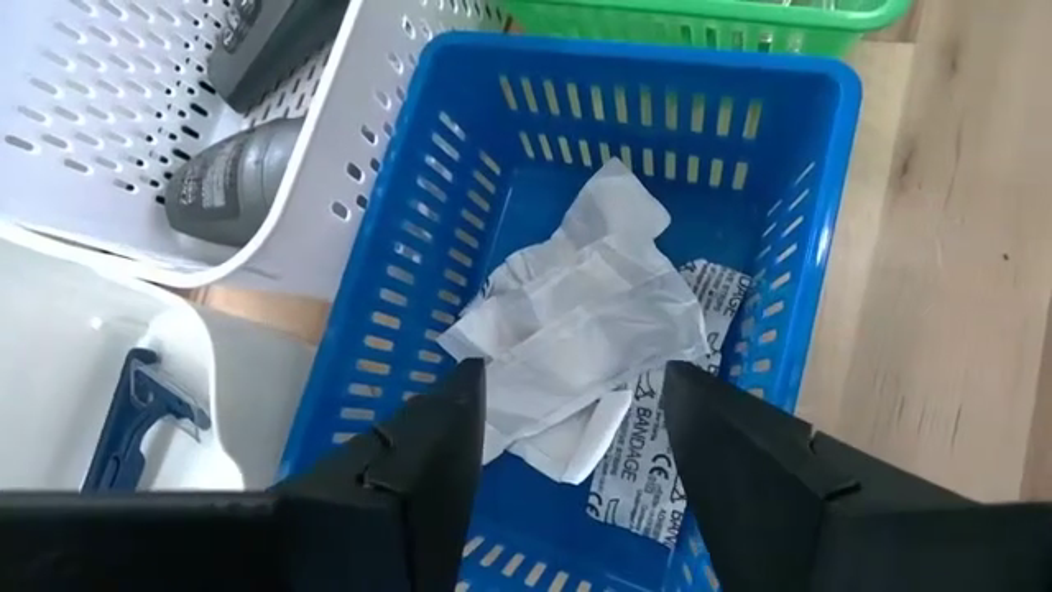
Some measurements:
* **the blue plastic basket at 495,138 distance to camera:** 178 millimeters.
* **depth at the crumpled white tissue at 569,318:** 157 millimeters.
